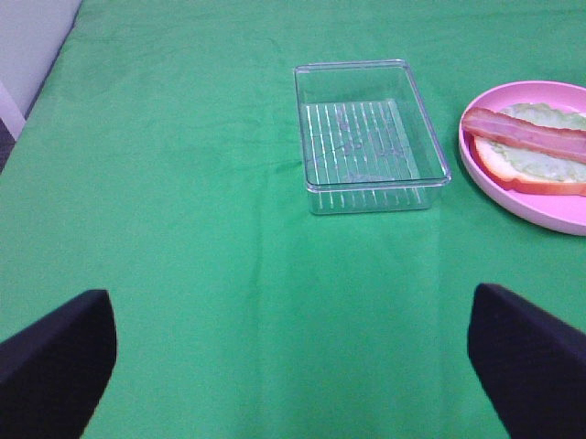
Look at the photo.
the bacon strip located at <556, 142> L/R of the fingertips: right
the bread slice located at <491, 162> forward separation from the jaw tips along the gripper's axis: 33.8 cm
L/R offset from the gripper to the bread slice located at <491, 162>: right 20.7 cm
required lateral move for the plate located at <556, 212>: right
